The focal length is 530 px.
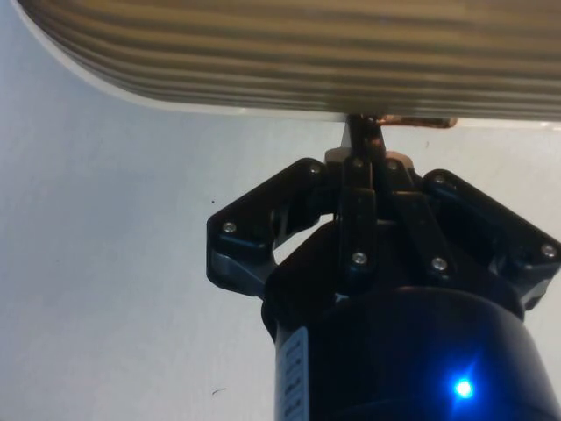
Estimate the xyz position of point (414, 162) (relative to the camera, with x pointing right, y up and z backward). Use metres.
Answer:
(0.104, 0.045, -0.422)

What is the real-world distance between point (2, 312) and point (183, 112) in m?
0.26

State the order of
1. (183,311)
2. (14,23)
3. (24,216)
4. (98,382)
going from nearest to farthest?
(14,23), (24,216), (183,311), (98,382)

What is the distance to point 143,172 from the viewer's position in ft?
1.39

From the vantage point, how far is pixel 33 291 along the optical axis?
47.6 centimetres

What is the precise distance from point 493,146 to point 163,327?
0.33 m

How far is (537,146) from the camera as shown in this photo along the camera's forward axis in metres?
0.42

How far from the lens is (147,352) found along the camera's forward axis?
51.5 centimetres

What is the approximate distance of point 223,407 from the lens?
55.6 centimetres

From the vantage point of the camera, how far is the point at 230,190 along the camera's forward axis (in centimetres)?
43.1

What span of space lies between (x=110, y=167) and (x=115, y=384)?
0.779 ft

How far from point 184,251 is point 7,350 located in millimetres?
207

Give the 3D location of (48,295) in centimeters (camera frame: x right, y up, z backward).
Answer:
(-20.8, -6.7, -47.8)

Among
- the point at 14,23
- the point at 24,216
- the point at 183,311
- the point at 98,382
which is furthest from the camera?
the point at 98,382

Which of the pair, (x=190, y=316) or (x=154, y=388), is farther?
(x=154, y=388)

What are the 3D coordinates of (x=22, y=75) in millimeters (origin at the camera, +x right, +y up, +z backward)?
(-186, 103, -385)

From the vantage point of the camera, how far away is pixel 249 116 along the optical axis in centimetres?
40.2

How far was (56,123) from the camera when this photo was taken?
402 millimetres

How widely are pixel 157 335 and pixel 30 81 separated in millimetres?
248

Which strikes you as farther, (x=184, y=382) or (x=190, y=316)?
(x=184, y=382)

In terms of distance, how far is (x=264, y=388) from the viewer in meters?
0.55

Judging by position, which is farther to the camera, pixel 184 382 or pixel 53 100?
pixel 184 382

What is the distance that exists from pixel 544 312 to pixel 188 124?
367 mm
